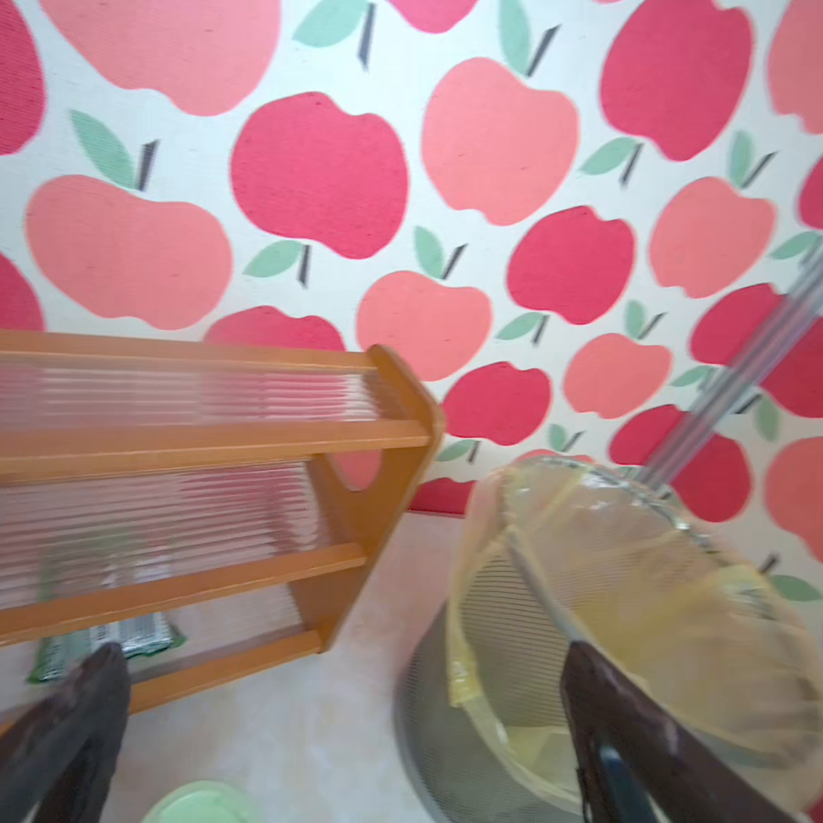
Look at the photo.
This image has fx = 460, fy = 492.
Left or right: which way must the jaws travel to line up with the rack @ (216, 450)?
left
